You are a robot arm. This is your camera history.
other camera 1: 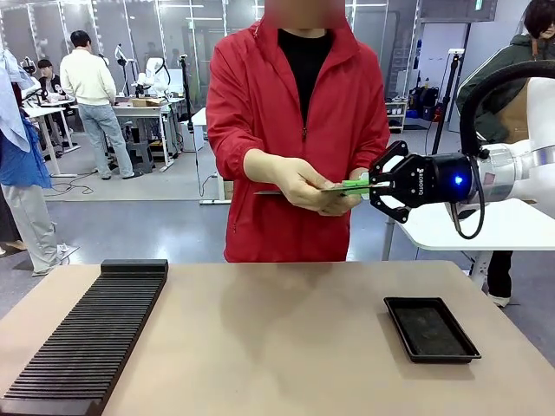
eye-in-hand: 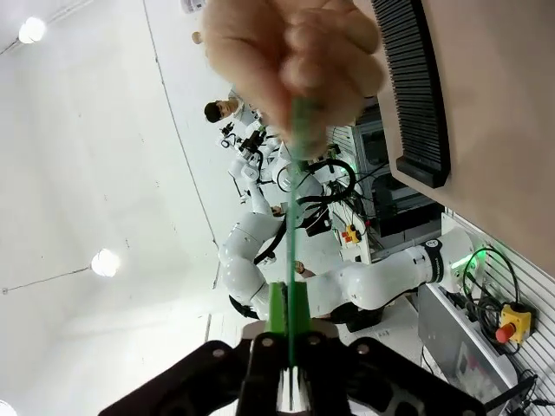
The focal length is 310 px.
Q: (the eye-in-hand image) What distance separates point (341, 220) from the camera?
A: 2.54 meters or so.
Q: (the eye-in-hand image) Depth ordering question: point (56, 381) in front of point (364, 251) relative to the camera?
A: no
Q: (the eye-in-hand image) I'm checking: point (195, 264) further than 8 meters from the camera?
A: no
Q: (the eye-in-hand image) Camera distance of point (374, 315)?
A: Point (374, 315) sits about 3.24 meters away.
